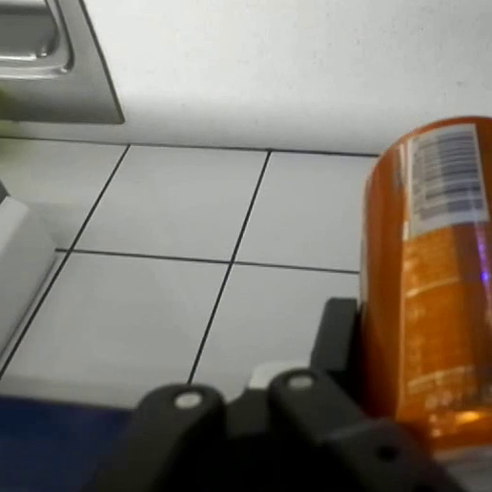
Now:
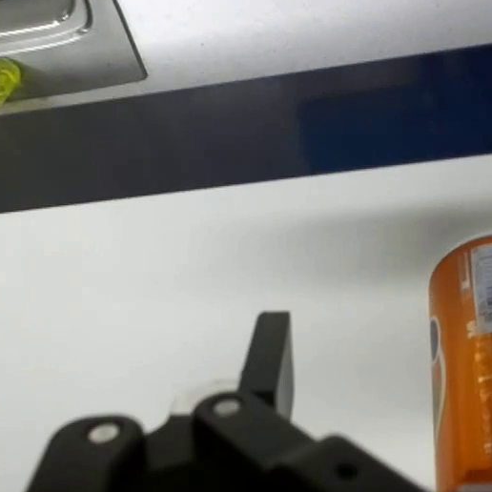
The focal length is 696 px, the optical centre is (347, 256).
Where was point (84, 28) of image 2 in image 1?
[64, 68]
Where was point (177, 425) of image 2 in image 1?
on the gripper
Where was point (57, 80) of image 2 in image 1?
[32, 108]
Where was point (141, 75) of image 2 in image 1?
[118, 120]
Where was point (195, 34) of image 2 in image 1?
[178, 94]
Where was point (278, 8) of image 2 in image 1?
[265, 86]
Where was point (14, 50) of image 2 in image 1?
out of view
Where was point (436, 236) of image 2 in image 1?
out of view
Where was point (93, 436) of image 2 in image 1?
on the gripper
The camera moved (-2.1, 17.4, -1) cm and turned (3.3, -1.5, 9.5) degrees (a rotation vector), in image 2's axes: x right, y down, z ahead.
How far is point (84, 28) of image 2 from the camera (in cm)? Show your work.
Match in image 1: (64, 68)
Lens distortion: small
Without the rotation = (64, 68) rotated by (-3.3, 1.5, -9.5) degrees = (65, 158)
Shift in y = 158 - 28 = 130 px
Pixels from centre = 158 - 256 = -98 px
Depth = (focal length * move down - pixels from centre * move ahead) / shift = (696 * 17.4 - (-98) * (-1)) / 130 = (12110.4 - 98) / 130 = 12012.4 / 130 = 92.4 cm
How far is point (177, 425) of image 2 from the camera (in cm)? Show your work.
Match in image 1: it moves with the camera, so can't triangulate
Depth ~ 11.6 cm
